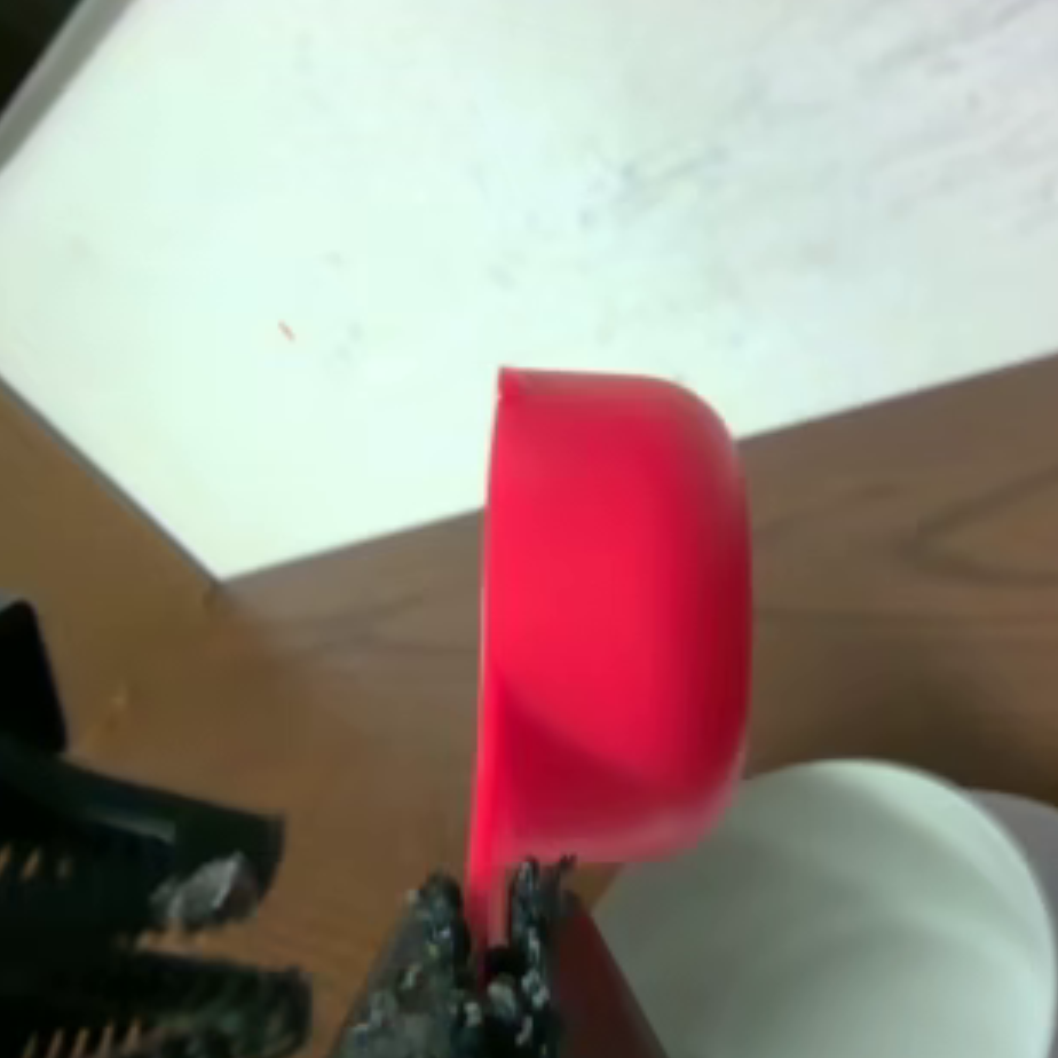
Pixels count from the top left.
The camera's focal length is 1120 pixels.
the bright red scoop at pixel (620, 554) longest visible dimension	4.7 cm.
